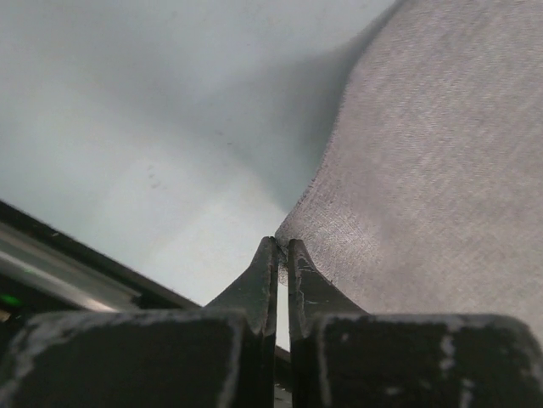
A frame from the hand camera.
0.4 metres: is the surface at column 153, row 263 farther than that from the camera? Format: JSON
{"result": false}
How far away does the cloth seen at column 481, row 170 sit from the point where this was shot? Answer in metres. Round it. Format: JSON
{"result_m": 0.21}
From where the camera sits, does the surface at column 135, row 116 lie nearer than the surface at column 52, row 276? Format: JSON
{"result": true}
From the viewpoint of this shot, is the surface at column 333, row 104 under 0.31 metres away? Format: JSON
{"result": true}
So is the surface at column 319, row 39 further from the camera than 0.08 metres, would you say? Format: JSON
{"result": true}
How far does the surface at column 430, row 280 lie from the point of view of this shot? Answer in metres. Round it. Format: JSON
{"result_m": 0.24}
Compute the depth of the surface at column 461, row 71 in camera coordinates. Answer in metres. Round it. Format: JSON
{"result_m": 0.18}
